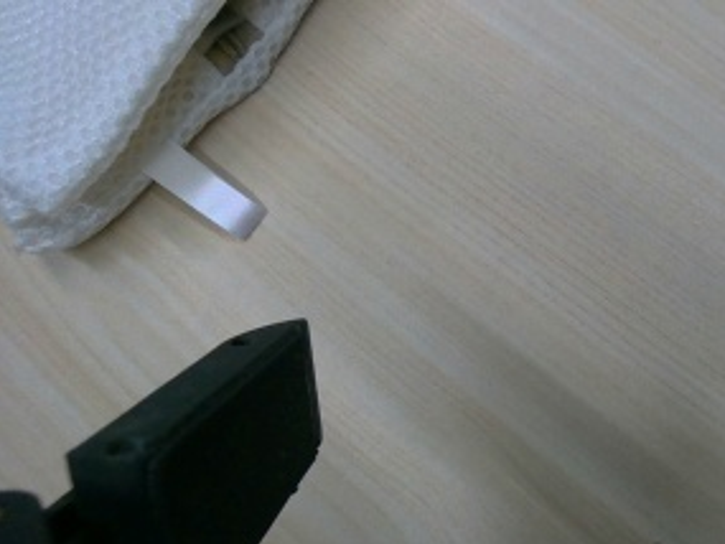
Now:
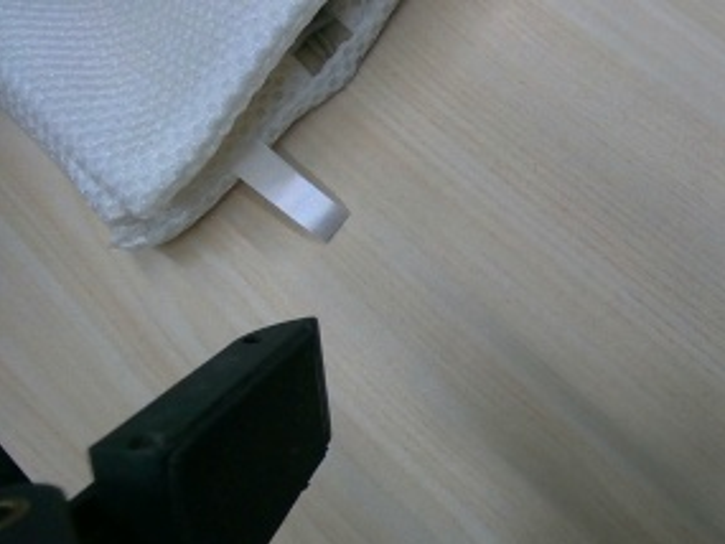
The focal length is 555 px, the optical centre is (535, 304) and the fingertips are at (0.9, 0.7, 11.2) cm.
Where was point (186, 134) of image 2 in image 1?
[93, 130]
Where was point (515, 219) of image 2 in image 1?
[430, 212]
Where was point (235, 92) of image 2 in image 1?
[141, 87]
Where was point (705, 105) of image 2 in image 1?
[610, 96]
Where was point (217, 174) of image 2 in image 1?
[128, 174]
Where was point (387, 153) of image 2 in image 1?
[304, 151]
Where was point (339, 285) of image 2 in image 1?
[259, 283]
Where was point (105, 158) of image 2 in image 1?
[3, 156]
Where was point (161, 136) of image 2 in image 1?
[65, 132]
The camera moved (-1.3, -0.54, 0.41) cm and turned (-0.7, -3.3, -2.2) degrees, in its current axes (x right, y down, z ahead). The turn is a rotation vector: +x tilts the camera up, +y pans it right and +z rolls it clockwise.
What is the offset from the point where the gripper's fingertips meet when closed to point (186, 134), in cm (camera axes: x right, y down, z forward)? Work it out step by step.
Same point in image 1: (93, 130)
Lens distortion: small
Without the rotation = (93, 130) rotated by (0.7, 3.3, 2.2) degrees = (148, 114)
Disparity in x = 148 - 186 = -38 px
Pixels from centre = 148 - 535 = -387 px
Depth = (focal length · move right - pixels from centre · move ahead) / disparity = (555 · (-1.3) - (-387) · 0.41) / (-38) = (-721.5 - (-158.67)) / (-38) = -562.83 / (-38) = 14.8 cm
Right of the camera = (x - centre x) · depth / focal length = (186 - 535) · 14.8 / 555 = -9.3 cm
Down from the camera = (y - centre y) · depth / focal length = (134 - 304) · 14.8 / 555 = -4.5 cm
From the fingertips = (right, down, depth) - fingertips = (-9.3, -4.5, 14.8) - (0.9, 0.7, 11.2) = (-10.2, -5.2, 3.6) cm
Would the fingertips close on that exact spot? no
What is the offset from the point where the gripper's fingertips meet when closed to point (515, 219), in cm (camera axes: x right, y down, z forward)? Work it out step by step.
Same point in image 1: (430, 212)
Lens distortion: small
Without the rotation = (430, 212) rotated by (0.7, 3.3, 2.2) degrees = (466, 203)
Disparity in x = 466 - 515 = -49 px
Pixels from centre = 466 - 535 = -69 px
Depth = (focal length · move right - pixels from centre · move ahead) / disparity = (555 · (-1.3) - (-69) · 0.41) / (-49) = (-721.5 - (-28.29)) / (-49) = -693.21 / (-49) = 14.1 cm
Right of the camera = (x - centre x) · depth / focal length = (515 - 535) · 14.1 / 555 = -0.5 cm
Down from the camera = (y - centre y) · depth / focal length = (219 - 304) · 14.1 / 555 = -2.2 cm
From the fingertips = (right, down, depth) - fingertips = (-0.5, -2.2, 14.1) - (0.9, 0.7, 11.2) = (-1.4, -2.9, 2.9) cm
Would the fingertips close on that exact spot? no
